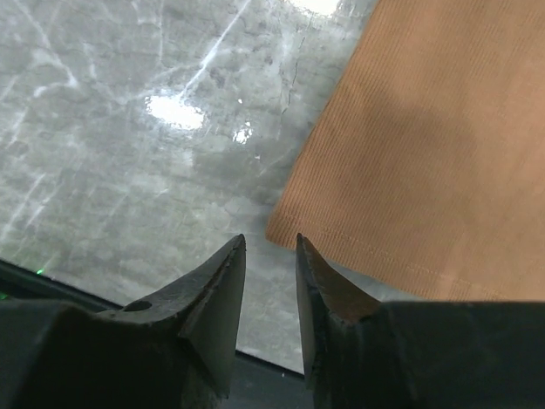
### Where along the depth axis is the surface at [521, 70], counting from the camera? I need it in cm.
13.6

### How far do you reckon the surface at [183, 170] is from the surface at [382, 341]? I need it in cm.
15.3

### The surface at [255, 146] from the surface at [537, 185], distance? I need it in cm.
13.1

### Work out how far the surface at [331, 104] is from the camera's viewpoint. I need it in cm.
15.0

